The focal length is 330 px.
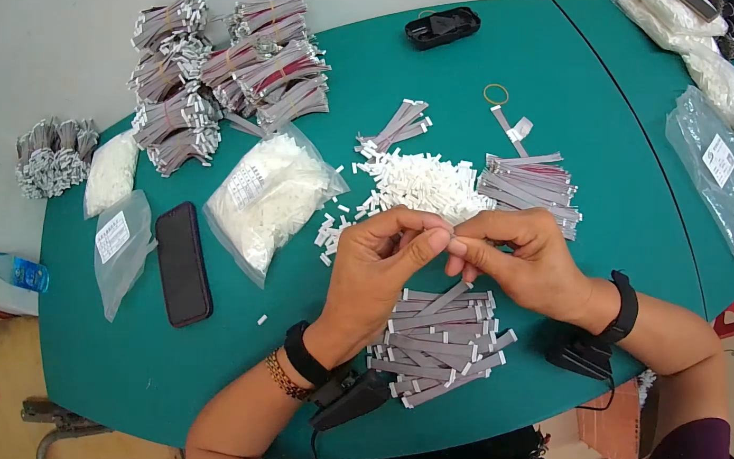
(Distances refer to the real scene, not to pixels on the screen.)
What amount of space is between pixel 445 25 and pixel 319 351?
1.459 feet

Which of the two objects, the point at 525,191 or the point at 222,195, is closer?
the point at 525,191

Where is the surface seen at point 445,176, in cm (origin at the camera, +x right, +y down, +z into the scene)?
(8.5, -5.7, 34.1)

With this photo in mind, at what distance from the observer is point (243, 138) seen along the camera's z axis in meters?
0.433

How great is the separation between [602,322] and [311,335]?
0.238m

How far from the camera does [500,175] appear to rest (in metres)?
0.325

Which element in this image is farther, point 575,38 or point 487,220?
point 575,38

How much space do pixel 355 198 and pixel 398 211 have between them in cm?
13.1

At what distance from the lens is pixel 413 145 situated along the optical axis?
0.365 m

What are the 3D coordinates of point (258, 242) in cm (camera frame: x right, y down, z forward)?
(-11.4, 1.5, 32.9)

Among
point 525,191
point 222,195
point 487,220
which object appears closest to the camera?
point 487,220

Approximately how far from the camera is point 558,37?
375 millimetres

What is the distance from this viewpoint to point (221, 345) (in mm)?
326

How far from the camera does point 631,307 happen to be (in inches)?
7.76

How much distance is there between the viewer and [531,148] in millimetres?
340

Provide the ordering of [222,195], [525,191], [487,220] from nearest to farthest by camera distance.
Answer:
[487,220], [525,191], [222,195]

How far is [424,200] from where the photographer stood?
0.337 metres

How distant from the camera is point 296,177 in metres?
0.363

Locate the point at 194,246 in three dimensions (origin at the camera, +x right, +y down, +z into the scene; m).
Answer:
(-0.224, 0.027, 0.378)

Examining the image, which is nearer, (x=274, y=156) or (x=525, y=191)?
(x=525, y=191)

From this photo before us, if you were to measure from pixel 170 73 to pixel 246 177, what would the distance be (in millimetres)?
183

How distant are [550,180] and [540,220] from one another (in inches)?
5.94

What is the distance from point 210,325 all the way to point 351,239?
0.764 ft
